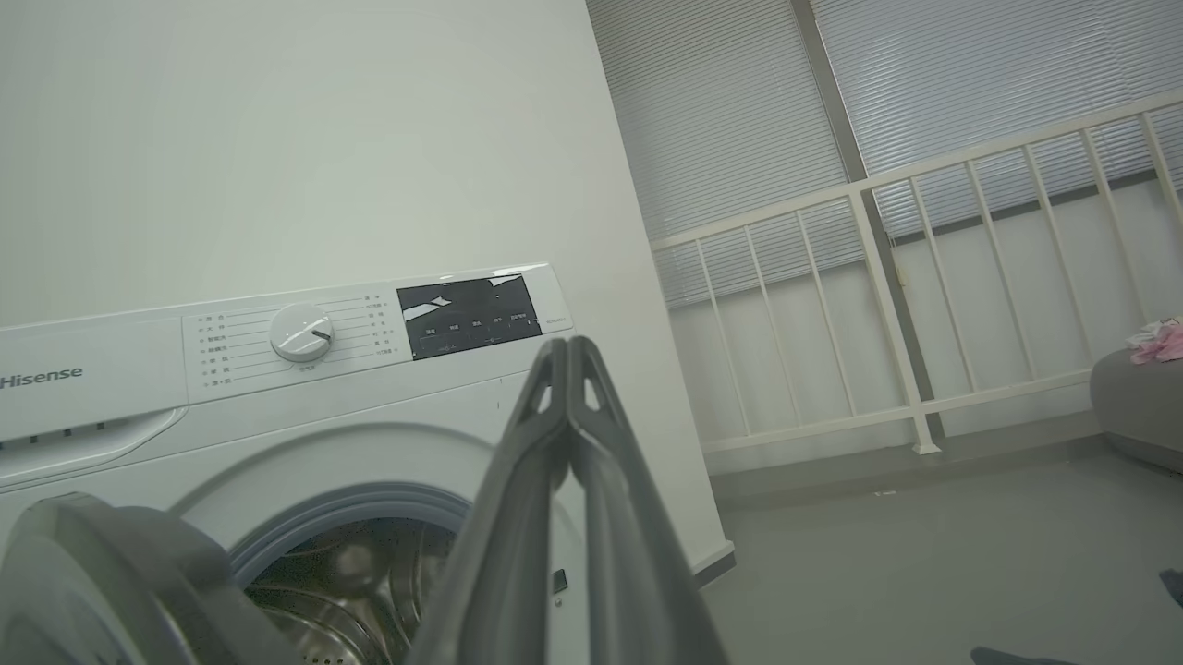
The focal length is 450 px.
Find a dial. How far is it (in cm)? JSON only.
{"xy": [301, 326], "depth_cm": 43.9}
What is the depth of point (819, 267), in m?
1.807
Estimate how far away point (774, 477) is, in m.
1.804
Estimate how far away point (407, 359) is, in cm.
48.4
